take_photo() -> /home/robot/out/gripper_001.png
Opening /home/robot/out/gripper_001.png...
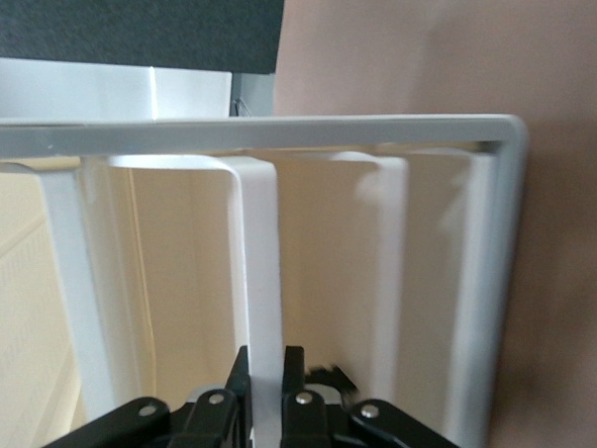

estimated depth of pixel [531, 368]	217 mm
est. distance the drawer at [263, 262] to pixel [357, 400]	145 mm
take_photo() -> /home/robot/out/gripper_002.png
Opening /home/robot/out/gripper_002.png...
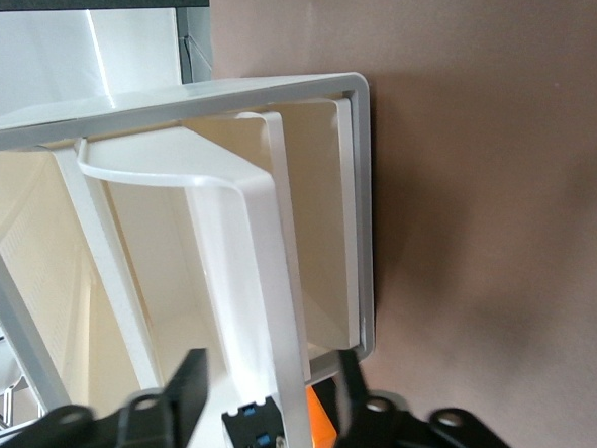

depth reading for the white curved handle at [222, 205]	135 mm
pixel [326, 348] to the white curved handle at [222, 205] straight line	307 mm
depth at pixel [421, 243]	304 mm
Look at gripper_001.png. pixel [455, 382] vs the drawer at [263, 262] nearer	The drawer at [263, 262]
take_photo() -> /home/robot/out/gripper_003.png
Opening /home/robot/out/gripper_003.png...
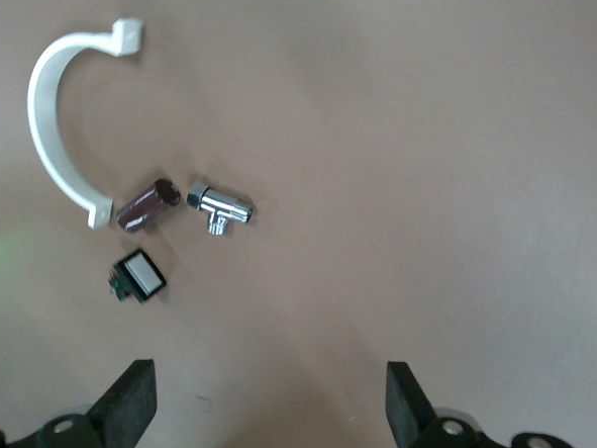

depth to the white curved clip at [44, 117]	380 mm
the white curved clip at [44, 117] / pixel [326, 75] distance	280 mm
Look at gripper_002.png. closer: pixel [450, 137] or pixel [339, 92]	Pixel [450, 137]
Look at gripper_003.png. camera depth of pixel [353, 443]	430 mm
